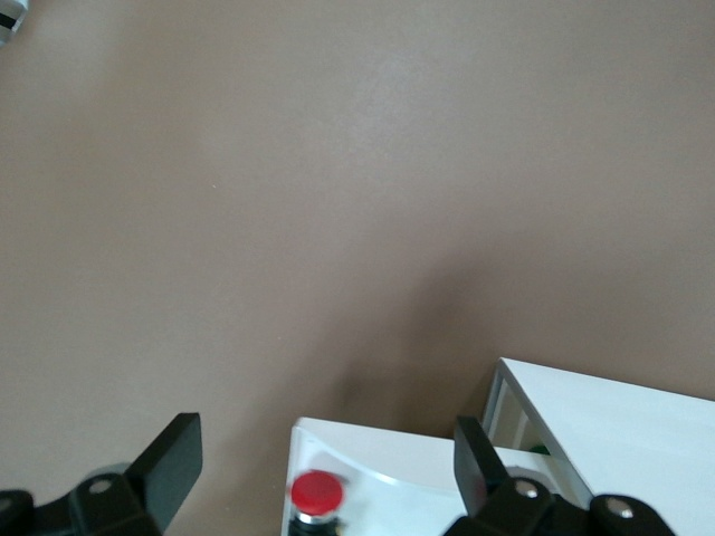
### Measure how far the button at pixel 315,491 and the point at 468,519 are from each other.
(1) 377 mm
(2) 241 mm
(2) 241 mm

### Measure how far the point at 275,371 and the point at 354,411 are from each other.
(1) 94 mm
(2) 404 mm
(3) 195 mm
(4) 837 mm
(1) 94 mm

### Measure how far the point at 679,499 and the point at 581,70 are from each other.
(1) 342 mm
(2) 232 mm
(1) 342 mm

